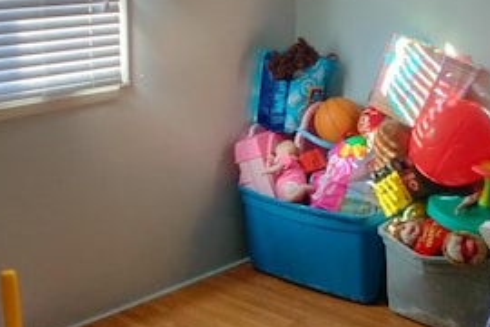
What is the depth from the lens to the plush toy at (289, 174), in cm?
353.3
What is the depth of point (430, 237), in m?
3.021
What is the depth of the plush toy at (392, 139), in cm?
330.9
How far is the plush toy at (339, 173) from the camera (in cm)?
338.5
